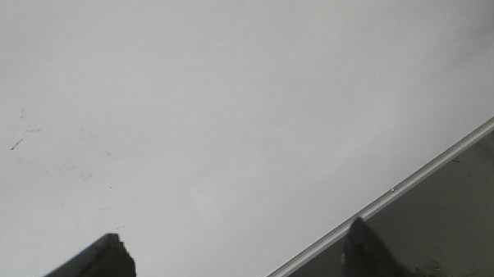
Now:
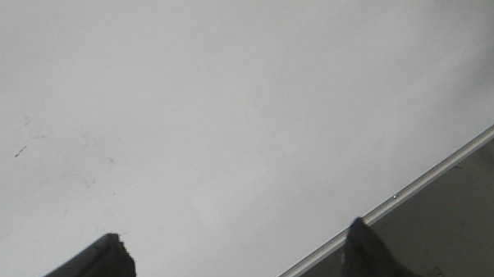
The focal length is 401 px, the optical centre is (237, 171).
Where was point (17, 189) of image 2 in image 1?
[14, 183]
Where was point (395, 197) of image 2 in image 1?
[393, 190]
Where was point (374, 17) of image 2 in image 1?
[373, 9]
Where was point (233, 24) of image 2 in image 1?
[230, 15]
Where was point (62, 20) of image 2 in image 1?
[58, 11]
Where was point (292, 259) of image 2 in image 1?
[290, 252]
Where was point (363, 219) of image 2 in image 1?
[362, 215]
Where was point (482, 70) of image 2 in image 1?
[480, 62]
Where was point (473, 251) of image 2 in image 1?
[470, 244]
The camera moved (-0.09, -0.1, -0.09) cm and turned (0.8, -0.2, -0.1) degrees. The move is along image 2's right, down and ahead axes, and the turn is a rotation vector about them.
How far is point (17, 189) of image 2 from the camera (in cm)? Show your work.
Same point in image 1: (14, 183)
Lens distortion: small
Without the rotation = (14, 183) rotated by (-0.8, 0.2, 0.1) degrees = (16, 188)
Shift in x = 16 - 17 = -1 px, too small to triangulate
Depth by eye ≈ 30.8 cm
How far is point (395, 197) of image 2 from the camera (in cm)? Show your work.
Same point in image 1: (393, 190)
Lens distortion: small
Without the rotation = (393, 190) rotated by (-0.8, 0.2, 0.1) degrees = (395, 196)
Shift in y = 196 - 197 = -1 px, too small to triangulate
Depth by eye ≈ 46.9 cm
